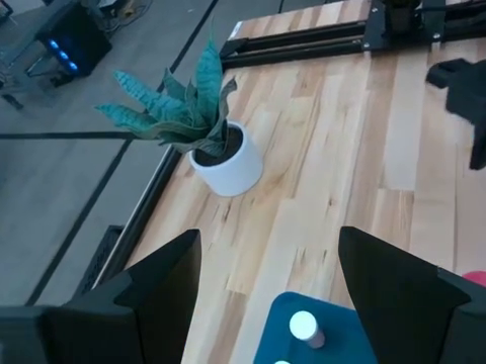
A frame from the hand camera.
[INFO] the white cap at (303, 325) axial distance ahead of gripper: 15.5 centimetres.
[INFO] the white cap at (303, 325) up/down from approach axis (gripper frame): 18.1 centimetres down.
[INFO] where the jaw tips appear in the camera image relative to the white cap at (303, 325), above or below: Above.
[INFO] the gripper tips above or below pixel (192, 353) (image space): Above.
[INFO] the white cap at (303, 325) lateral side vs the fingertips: Right.
